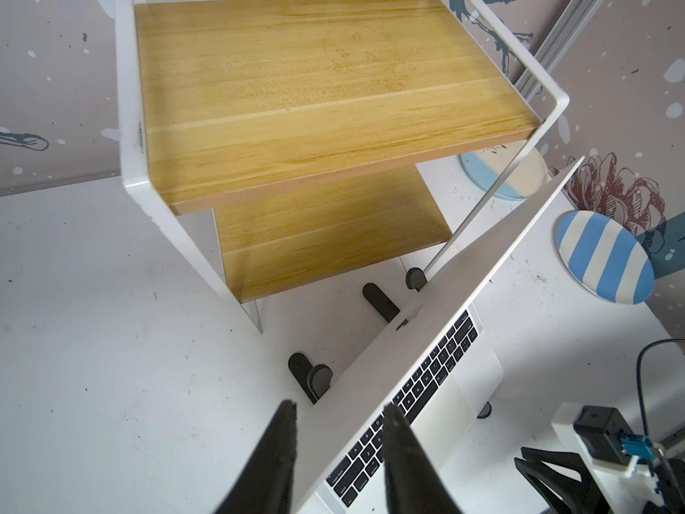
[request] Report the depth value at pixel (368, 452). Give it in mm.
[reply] About 348 mm.
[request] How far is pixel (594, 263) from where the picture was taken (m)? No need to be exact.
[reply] About 0.58 m.
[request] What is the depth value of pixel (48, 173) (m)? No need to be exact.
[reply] About 0.54 m.
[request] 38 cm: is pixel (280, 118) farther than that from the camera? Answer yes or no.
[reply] No.
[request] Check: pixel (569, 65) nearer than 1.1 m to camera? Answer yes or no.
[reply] Yes.
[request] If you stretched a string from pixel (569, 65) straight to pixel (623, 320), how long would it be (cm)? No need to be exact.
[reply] About 54 cm.
